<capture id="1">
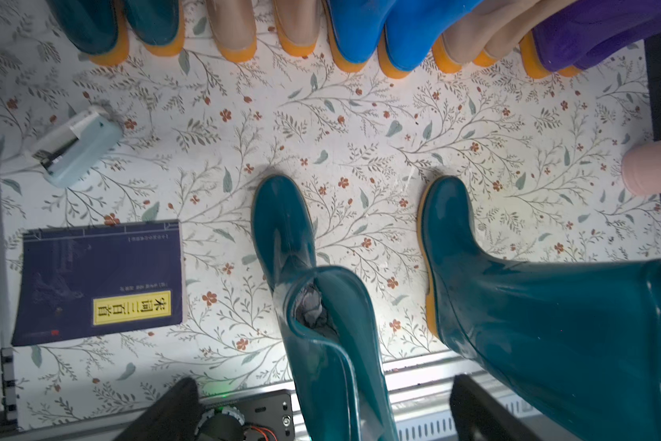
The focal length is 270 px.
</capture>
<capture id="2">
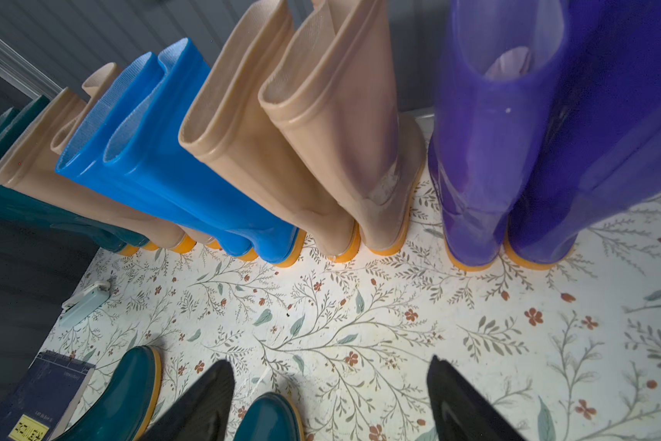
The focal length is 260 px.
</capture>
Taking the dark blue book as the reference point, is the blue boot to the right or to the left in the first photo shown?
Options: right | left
right

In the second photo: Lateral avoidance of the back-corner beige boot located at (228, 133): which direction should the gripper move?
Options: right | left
right

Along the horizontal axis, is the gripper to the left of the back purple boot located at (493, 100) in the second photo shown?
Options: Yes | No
Yes

